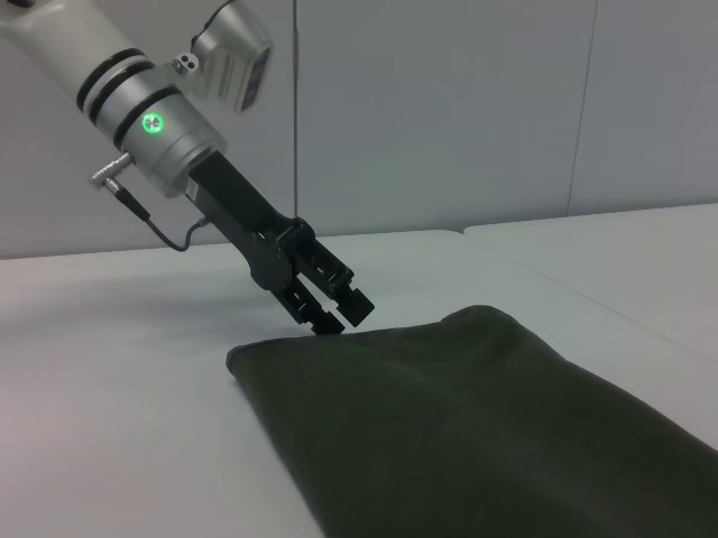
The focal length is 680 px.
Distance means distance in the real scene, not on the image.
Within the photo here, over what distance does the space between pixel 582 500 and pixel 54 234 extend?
58.7cm

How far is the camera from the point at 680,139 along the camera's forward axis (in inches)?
38.53

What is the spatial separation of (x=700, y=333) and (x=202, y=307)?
0.42 metres

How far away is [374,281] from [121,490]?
35.7 centimetres

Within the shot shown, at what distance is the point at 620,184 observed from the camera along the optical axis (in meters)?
0.97

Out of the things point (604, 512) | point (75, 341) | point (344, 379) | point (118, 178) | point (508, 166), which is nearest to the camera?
point (604, 512)

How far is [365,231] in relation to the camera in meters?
0.84

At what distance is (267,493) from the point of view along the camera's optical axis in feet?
1.17

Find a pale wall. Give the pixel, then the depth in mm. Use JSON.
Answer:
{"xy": [449, 112], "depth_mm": 834}

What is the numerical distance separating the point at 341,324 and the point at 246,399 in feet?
0.38

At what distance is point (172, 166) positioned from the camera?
46.3 centimetres

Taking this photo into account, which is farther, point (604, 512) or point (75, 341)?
point (75, 341)

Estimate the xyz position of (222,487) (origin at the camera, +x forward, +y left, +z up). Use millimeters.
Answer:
(362, 76, -115)

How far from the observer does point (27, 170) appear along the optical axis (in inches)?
26.84

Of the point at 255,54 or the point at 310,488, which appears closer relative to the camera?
the point at 310,488

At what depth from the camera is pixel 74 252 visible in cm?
72.8

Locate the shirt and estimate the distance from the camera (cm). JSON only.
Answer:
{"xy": [471, 427], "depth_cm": 40.2}

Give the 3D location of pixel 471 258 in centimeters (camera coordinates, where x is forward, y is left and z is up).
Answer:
(75.5, -11.8, 1.3)

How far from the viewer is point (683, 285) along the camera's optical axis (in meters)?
0.68
